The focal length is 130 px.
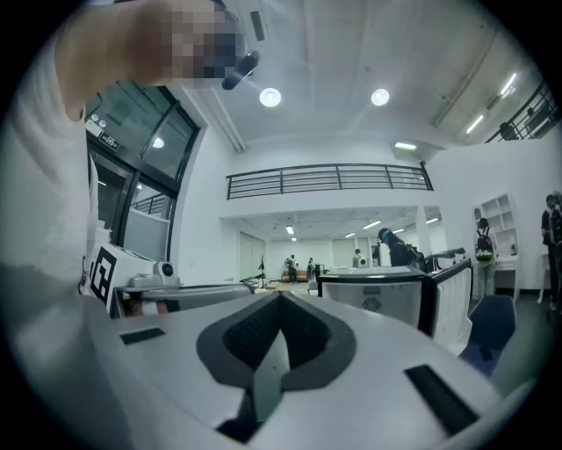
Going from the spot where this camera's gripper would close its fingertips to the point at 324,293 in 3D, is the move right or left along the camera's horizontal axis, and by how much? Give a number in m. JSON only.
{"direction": "right", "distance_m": 0.186}

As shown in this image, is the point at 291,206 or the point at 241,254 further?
the point at 241,254

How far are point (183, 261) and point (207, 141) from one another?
290.1 centimetres

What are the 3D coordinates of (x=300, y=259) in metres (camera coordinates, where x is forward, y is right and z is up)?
(7.367, 0.976, -1.953)

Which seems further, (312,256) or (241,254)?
(312,256)

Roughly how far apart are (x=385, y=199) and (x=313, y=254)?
5.119m

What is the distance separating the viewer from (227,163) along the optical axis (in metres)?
3.760

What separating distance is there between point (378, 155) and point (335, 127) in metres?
1.685

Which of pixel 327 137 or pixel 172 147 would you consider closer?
pixel 172 147

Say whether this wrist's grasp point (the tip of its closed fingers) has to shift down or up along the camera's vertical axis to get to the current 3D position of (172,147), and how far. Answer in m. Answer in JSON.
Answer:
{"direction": "up", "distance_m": 1.730}

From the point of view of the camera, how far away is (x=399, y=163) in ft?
12.166

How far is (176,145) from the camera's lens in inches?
85.10

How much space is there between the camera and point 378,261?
6886mm

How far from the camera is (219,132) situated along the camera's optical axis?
323.9 centimetres

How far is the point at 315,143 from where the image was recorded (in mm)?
3762

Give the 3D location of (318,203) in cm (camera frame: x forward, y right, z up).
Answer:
(305.4, 82.4, 52.7)

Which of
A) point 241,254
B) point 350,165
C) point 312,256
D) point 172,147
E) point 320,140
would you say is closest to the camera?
point 172,147

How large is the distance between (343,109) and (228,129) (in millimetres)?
3511

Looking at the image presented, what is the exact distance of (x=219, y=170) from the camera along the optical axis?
3.361m

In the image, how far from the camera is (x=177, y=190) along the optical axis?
7.321 ft

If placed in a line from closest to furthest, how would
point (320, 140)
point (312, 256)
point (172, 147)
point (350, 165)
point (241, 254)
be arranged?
1. point (172, 147)
2. point (350, 165)
3. point (320, 140)
4. point (241, 254)
5. point (312, 256)

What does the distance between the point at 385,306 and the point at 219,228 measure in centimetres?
366.5

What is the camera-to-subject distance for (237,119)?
10.231 ft

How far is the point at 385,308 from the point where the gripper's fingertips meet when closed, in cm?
74.5

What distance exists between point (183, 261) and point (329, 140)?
513.4 cm

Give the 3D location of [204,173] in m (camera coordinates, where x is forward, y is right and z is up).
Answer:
(2.740, -1.893, 1.239)

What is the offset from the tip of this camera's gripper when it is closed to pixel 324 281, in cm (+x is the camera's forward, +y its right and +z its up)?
(43.3, 18.6, -19.3)
